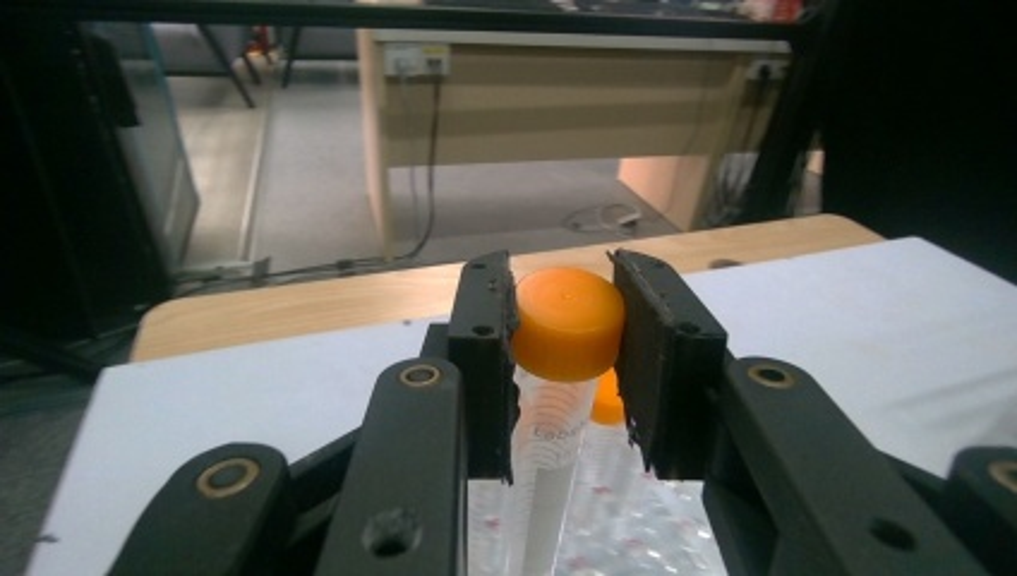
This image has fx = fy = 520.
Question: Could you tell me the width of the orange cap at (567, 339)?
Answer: 19 mm

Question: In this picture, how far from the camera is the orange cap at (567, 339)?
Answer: 95 mm or so.

